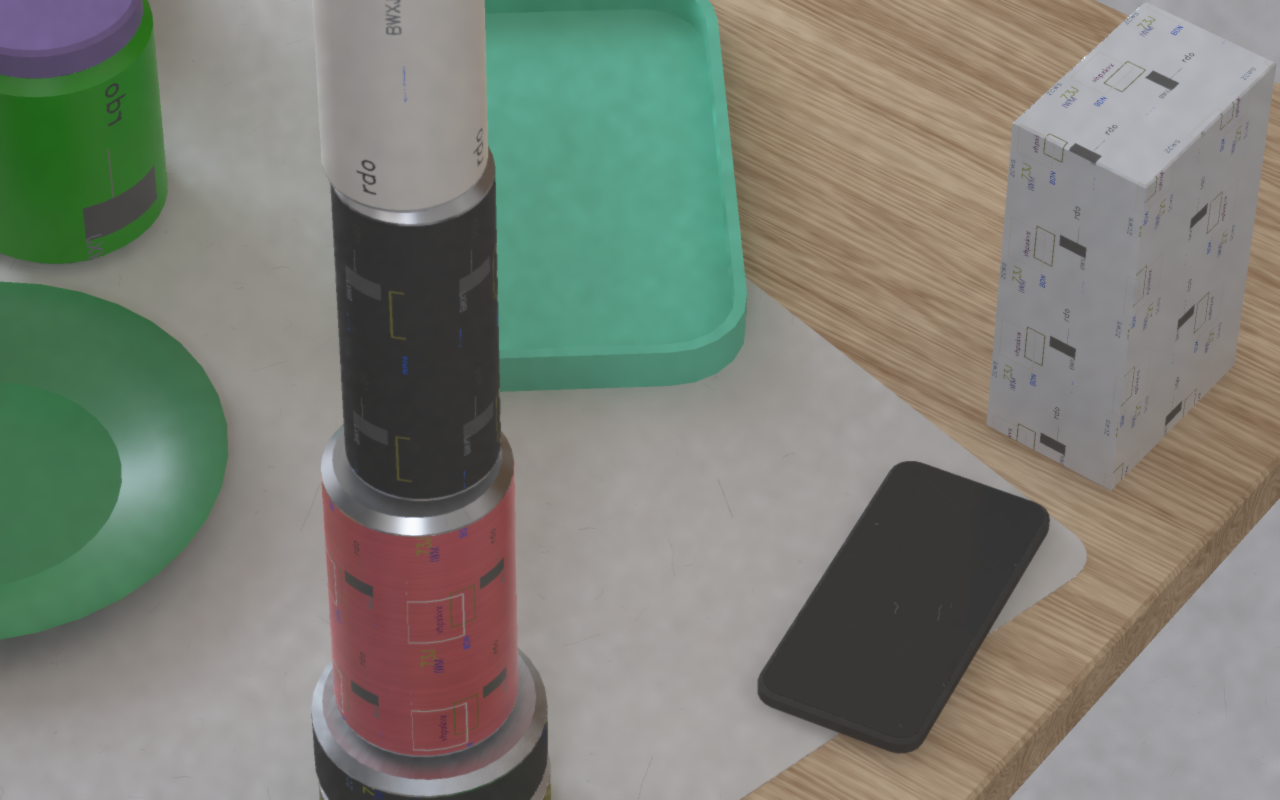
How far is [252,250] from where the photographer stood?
188.0 centimetres

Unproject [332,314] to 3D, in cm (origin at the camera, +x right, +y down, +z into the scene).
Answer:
(-12.7, -3.5, 185.2)

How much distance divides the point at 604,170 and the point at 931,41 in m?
0.171

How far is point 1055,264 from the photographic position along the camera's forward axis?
1726mm

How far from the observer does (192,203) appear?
1901mm

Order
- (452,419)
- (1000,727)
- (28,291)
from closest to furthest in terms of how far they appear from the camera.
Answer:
(452,419)
(1000,727)
(28,291)

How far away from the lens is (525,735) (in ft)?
5.238

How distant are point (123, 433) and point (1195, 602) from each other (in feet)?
3.720

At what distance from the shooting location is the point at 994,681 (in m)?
1.711

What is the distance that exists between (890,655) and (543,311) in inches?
9.37

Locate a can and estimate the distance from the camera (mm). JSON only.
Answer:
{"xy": [421, 608], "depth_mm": 1528}

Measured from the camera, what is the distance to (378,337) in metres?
1.453

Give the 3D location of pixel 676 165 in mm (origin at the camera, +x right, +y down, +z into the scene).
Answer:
(16, -101, 1916)

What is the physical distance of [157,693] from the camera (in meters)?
1.702

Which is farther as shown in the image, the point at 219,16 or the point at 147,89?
the point at 219,16

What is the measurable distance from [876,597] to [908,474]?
6.9 centimetres

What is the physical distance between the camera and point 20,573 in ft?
5.712

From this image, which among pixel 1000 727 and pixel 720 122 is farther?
pixel 720 122

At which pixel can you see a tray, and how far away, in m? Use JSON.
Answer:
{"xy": [612, 194], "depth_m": 1.902}
